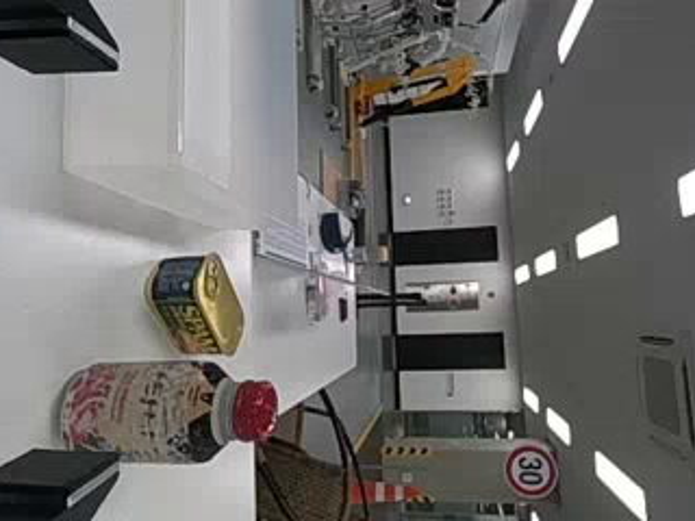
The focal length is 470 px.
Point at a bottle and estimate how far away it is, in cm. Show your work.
Pixel: (159, 413)
Edges: (61, 412), (276, 412)
Size in pixels = 276 − 61 = 215 px
Real size ≈ 13.4 cm
Distance from the camera = focal length × real size ÷ size in pixels = 470 × 13.4 ÷ 215 = 29.3 cm
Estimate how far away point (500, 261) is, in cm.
812.8
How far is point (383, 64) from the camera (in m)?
4.797
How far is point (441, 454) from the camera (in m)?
4.622
